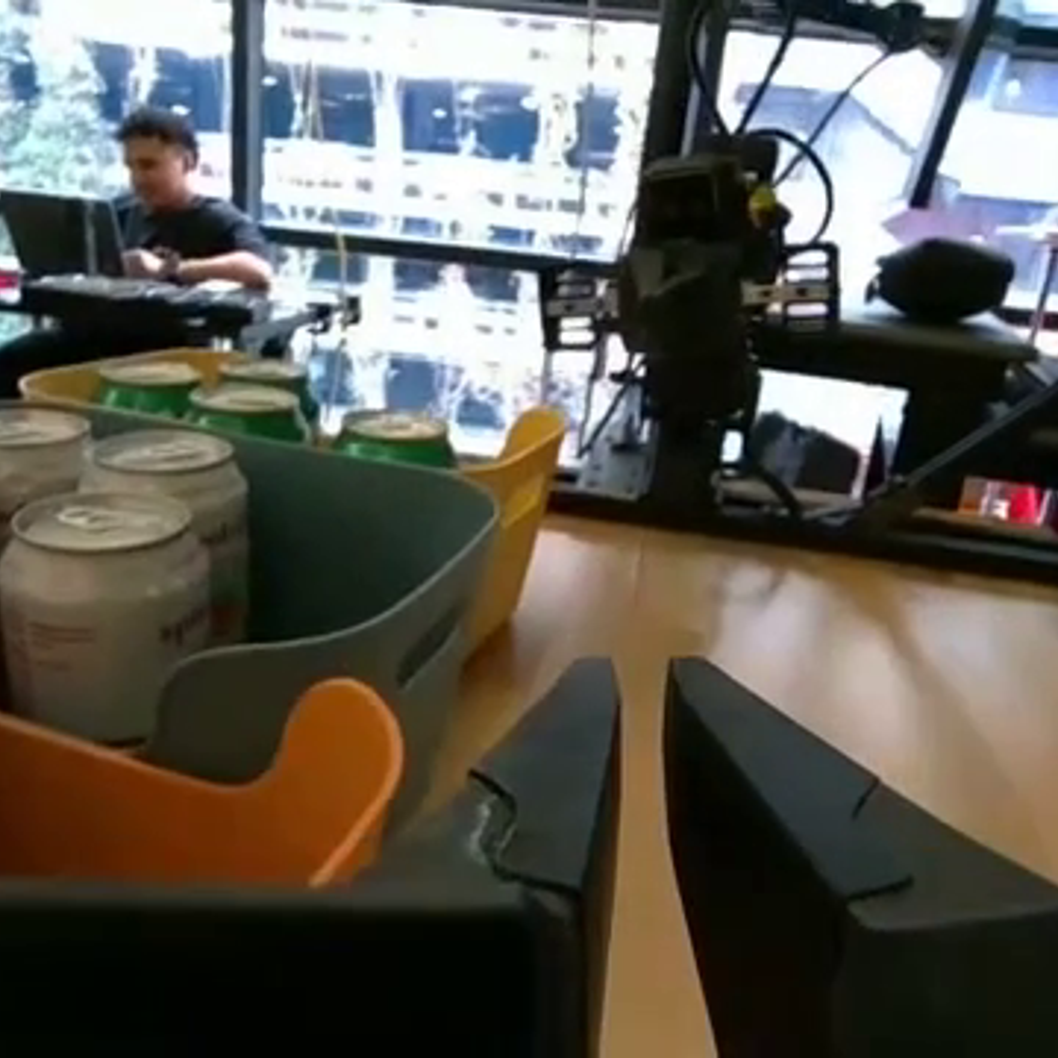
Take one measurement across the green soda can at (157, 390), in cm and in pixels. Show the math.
Physical size ~ 4.7 cm
Endpoints: (101, 390), (195, 390)
Size in pixels = 195 - 101 = 94 px
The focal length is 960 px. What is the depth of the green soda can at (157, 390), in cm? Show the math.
Depth = focal length * physical size / size in pixels = 960 * 4.7 / 94 = 48.0 cm
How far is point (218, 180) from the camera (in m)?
3.279
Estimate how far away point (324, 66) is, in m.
3.146
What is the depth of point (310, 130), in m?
3.206
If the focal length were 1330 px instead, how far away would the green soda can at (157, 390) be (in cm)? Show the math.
Depth = focal length * physical size / size in pixels = 1330 * 4.7 / 94 = 66.5 cm
